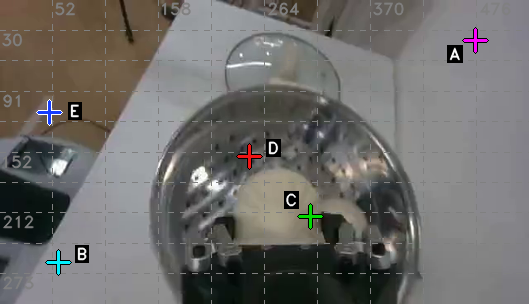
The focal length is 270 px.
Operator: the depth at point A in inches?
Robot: 17.2in
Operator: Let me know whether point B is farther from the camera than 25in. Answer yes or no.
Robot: no
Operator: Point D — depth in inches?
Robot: 15.1in
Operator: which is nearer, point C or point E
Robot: point C
